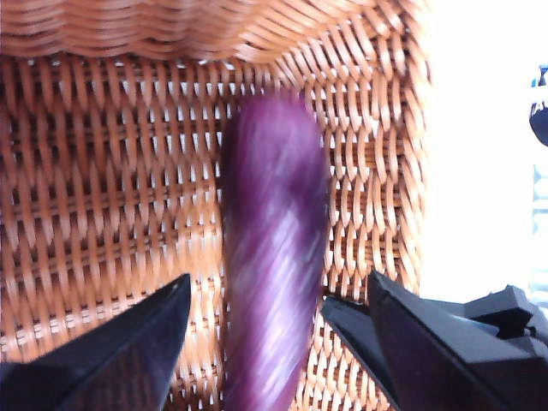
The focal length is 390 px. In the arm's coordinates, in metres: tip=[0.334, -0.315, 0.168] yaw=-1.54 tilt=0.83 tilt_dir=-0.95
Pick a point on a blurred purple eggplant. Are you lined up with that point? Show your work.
Blurred purple eggplant: pixel (274, 256)
Going straight down, the gripper lands at: (280, 284)
Gap right in the picture: about 0.018 m
Gap up in the picture: about 0.007 m
Picture right, in the arm's axes = (cos(yaw), sin(yaw)) = (cos(-1.54), sin(-1.54)) = (0.031, -1.000)
Picture up, in the arm's axes = (-sin(yaw), cos(yaw)) = (1.000, 0.031)
Move = gap right * picture right + gap up * picture up = 0.018 * (0.031, -1.000) + 0.007 * (1.000, 0.031) = (0.008, -0.018) m
Target = tip + move = (0.334, -0.315) + (0.008, -0.018) = (0.342, -0.333) m
Length of the move = sqrt(0.008^2 + (-0.018)^2) = 0.01970 m
Lined up (within 0.02 m)? 0.01970 < 0.02, so yes
